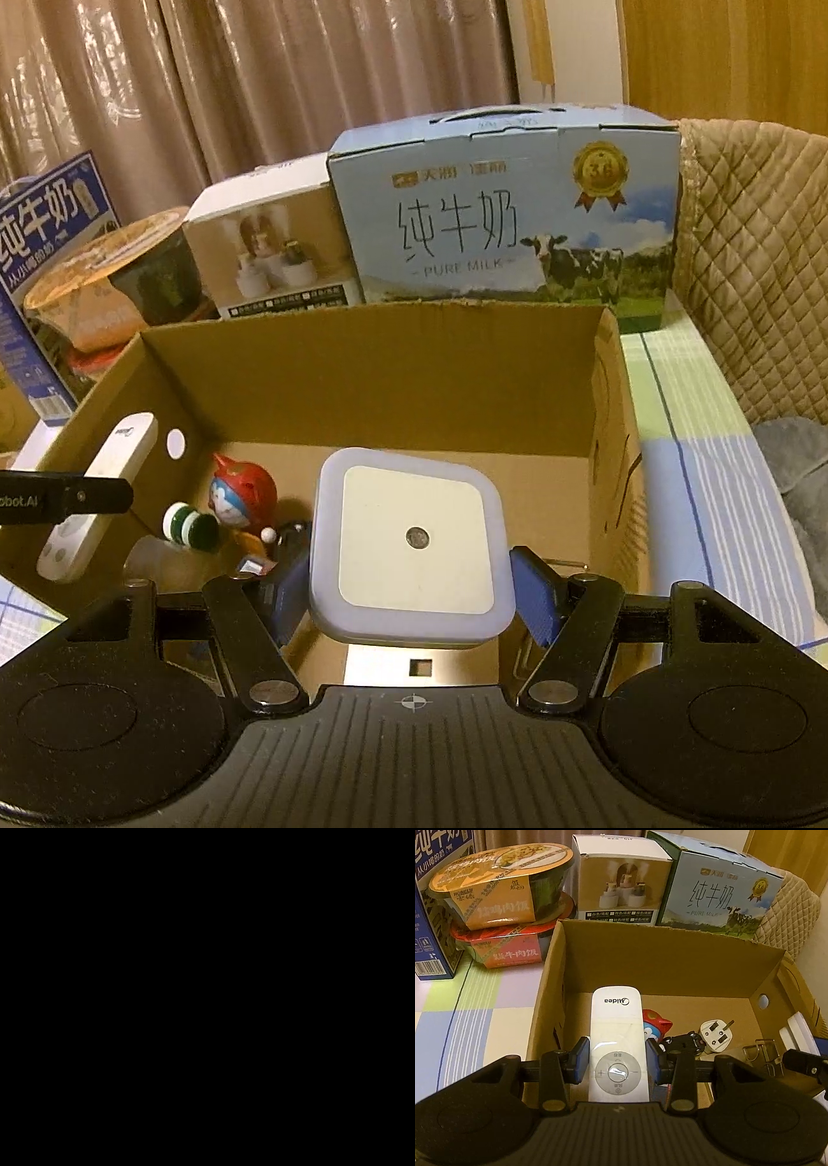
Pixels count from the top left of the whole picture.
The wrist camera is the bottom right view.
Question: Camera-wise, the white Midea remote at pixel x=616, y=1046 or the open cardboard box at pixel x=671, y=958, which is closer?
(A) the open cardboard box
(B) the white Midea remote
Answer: (B) the white Midea remote

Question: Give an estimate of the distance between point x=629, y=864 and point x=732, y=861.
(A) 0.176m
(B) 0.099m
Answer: (A) 0.176m

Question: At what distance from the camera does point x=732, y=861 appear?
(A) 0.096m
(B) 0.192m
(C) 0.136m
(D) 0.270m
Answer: (D) 0.270m

